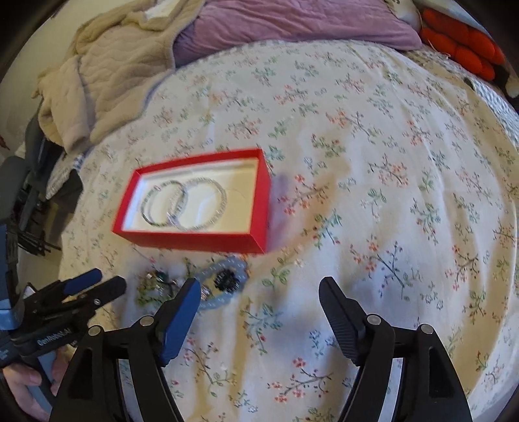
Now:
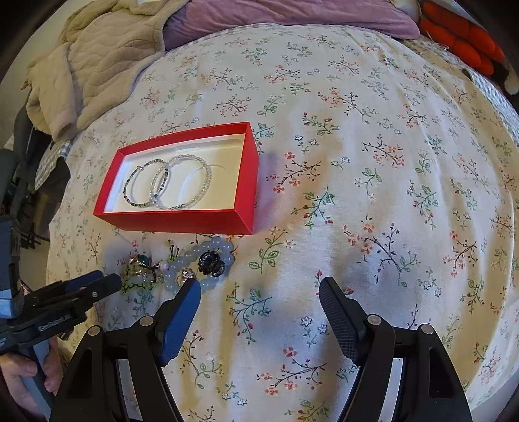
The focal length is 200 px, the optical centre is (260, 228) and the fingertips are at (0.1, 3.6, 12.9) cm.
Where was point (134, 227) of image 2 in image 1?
[151, 244]
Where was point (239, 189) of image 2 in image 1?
[253, 214]
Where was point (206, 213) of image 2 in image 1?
[222, 235]
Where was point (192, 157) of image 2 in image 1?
[208, 180]
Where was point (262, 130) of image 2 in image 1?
[273, 152]
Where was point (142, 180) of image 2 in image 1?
[159, 200]
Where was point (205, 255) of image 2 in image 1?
[221, 274]
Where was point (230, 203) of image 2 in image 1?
[245, 226]
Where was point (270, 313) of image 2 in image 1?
[281, 326]
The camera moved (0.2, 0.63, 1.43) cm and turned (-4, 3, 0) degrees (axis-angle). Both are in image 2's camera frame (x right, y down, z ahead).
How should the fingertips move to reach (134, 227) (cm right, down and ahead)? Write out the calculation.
In image 1: (151, 244)
Lens distortion: too large to triangulate
Depth by eye ≈ 20.0 cm
Right of the camera ≈ -14.7 cm
Down from the camera ≈ -0.1 cm
Offset = (right, down, depth) - fingertips = (-14.7, -0.1, 20.0) - (0.1, 3.6, 12.9) = (-14.8, -3.7, 7.1) cm
Would closing now pinch that exact spot? no
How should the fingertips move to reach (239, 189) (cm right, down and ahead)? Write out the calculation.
In image 1: (253, 214)
Lens distortion: small
Without the rotation = (253, 214) rotated by (4, -3, 0) degrees = (242, 200)
Shift in y = 200 - 189 = 11 px
Pixels from centre = 200 - 228 = -28 px
Depth = (focal length * move down - pixels from centre * move ahead) / shift = (200 * 0.63 - (-28) * 1.43) / 11 = (126 - (-40.04)) / 11 = 166.04 / 11 = 15.1 cm
Right of the camera = (x - centre x) * depth / focal length = (239 - 260) * 15.1 / 200 = -1.6 cm
Down from the camera = (y - centre y) * depth / focal length = (189 - 228) * 15.1 / 200 = -2.9 cm
Offset = (right, down, depth) - fingertips = (-1.6, -2.9, 15.1) - (0.1, 3.6, 12.9) = (-1.7, -6.5, 2.2) cm
Would closing now pinch that exact spot? no
